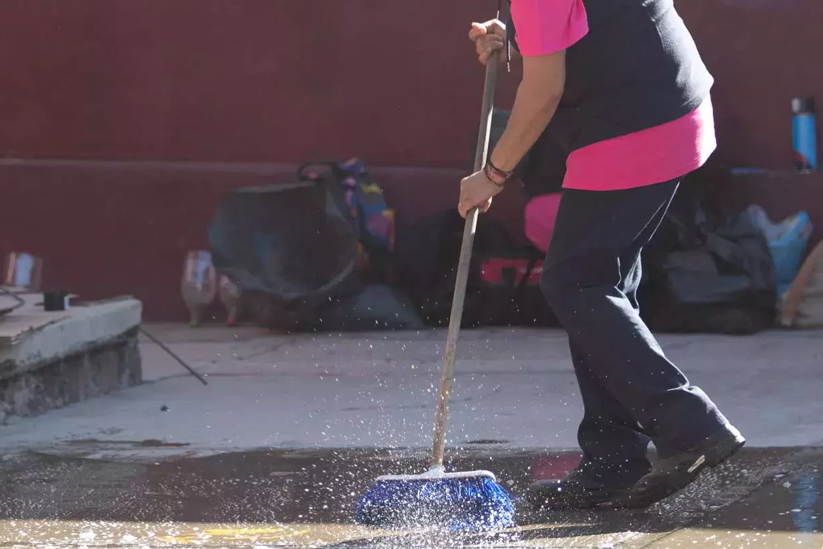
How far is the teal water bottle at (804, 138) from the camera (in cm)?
1453.9
